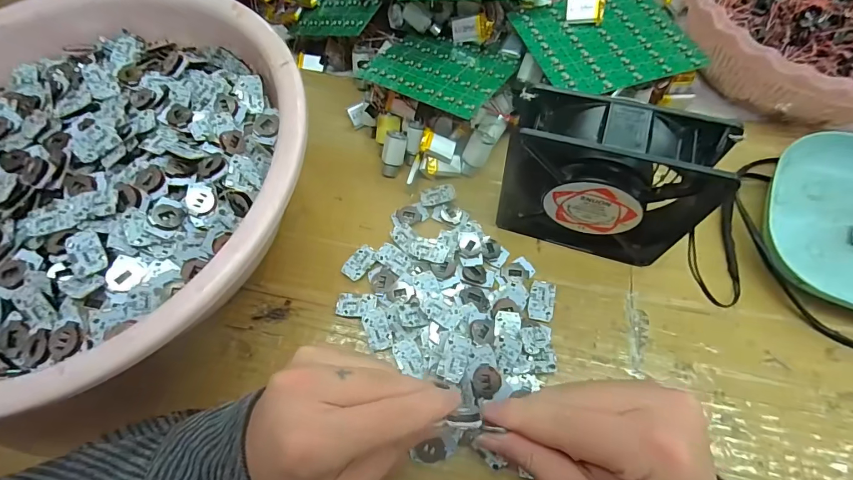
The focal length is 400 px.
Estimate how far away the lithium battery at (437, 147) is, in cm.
33.4
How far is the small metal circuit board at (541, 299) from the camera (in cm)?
29.7
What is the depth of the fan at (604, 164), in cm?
26.5
